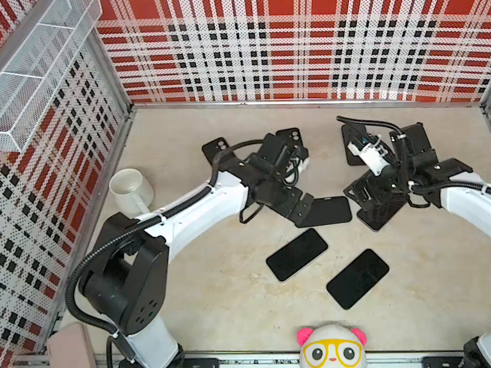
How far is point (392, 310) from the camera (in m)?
0.84
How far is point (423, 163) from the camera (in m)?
0.69
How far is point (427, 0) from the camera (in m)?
1.01
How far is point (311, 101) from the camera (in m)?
1.28
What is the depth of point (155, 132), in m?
1.18
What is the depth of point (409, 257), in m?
0.92
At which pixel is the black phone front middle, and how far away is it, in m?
(309, 245), 0.930 m
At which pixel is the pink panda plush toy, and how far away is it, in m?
(334, 358), 0.704 m
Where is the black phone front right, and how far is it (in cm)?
(361, 275), 87.7 cm
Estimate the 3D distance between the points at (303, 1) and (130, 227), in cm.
75.4
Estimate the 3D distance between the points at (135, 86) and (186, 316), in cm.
73.0
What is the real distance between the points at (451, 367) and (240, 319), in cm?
43.5
